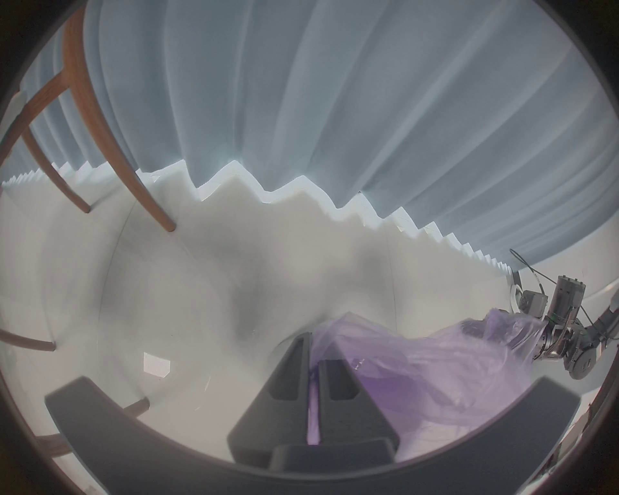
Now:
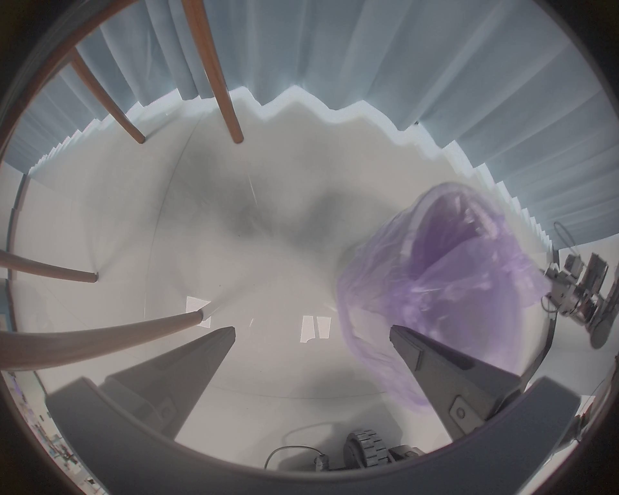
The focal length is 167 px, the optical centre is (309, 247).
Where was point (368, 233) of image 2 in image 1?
[298, 326]
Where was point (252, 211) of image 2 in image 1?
[183, 309]
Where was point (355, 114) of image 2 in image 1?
[294, 191]
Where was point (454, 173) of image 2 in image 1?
[399, 238]
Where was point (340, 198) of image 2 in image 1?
[269, 292]
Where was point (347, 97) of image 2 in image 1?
[283, 176]
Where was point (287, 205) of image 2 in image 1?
[216, 303]
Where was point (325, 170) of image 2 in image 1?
[255, 262]
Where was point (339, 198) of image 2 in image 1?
[268, 292]
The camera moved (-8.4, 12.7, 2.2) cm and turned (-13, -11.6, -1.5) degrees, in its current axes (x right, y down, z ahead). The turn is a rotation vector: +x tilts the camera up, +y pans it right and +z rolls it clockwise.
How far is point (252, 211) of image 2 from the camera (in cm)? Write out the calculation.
Same point in image 1: (183, 309)
Lens distortion: too large to triangulate
Depth by eye ≈ 33.8 cm
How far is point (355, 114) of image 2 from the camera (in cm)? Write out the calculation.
Same point in image 1: (294, 191)
Lens distortion: too large to triangulate
Depth by eye ≈ 41.5 cm
